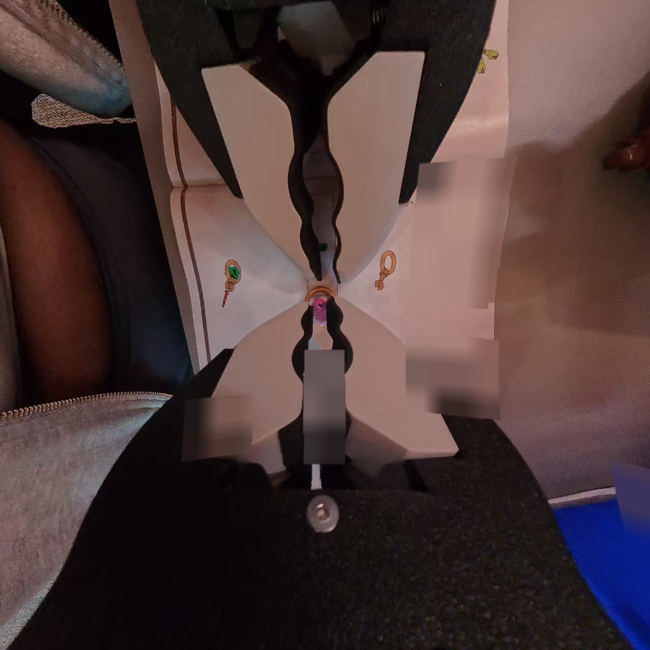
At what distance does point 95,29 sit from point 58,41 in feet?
0.229

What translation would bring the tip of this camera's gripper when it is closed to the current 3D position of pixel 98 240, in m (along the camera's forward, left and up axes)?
(0.048, 0.157, 0.049)

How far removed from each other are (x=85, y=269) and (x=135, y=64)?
12.0 centimetres

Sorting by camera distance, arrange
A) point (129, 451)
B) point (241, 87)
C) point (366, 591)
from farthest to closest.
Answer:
1. point (241, 87)
2. point (129, 451)
3. point (366, 591)

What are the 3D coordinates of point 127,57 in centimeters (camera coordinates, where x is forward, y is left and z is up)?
(14.0, 10.1, 13.7)

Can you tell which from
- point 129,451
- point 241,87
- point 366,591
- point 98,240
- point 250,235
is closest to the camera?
point 366,591

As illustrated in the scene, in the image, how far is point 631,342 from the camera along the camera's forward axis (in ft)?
0.526

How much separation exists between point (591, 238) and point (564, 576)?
6.92 inches

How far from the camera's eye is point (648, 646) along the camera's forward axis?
0.339 ft

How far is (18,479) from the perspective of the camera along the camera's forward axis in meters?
0.133

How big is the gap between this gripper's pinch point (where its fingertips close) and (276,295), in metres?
0.031

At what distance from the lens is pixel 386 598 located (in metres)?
0.040

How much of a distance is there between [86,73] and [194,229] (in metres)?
0.158

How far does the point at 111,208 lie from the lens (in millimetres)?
202

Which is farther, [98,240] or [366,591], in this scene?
[98,240]

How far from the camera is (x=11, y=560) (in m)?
0.135

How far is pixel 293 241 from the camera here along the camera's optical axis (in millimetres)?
123

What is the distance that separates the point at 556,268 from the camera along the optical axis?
15.4cm

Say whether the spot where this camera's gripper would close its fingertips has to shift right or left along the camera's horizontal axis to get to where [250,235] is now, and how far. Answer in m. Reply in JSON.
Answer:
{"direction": "left", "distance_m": 0.040}

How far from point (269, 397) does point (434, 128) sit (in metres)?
0.093

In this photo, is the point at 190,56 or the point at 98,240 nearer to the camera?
the point at 190,56

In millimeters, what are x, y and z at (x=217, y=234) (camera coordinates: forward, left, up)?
(152, 60, 50)

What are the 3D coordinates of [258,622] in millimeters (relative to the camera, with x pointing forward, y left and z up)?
(38, 9, -42)

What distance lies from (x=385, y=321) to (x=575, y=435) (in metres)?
0.140

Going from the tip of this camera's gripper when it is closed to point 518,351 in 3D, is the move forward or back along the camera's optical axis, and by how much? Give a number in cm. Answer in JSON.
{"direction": "forward", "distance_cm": 1.9}

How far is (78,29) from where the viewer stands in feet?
0.578

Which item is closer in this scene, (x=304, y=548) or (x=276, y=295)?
(x=304, y=548)
